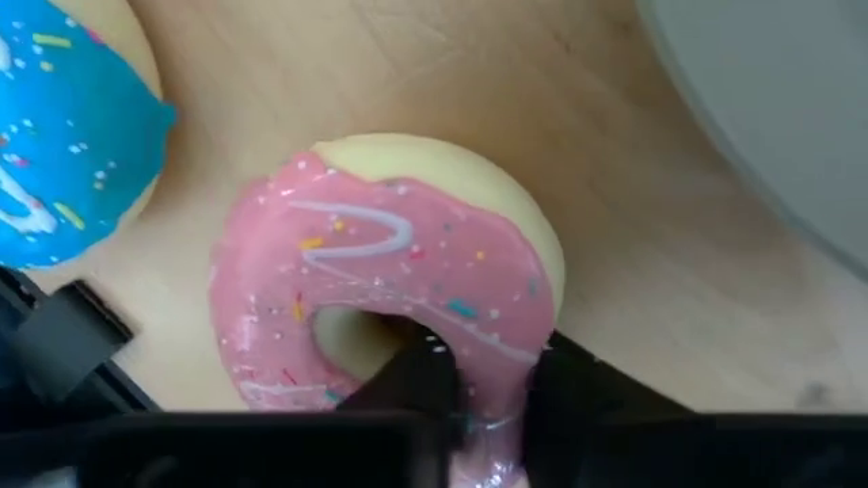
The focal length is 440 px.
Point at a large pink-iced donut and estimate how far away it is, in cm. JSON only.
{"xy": [389, 228], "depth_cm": 7.6}
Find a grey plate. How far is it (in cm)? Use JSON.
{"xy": [764, 56], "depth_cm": 5.6}
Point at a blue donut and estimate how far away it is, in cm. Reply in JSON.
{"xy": [86, 121], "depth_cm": 7.8}
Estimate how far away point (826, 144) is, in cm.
5.9
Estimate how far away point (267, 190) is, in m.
0.079
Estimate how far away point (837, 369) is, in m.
0.089
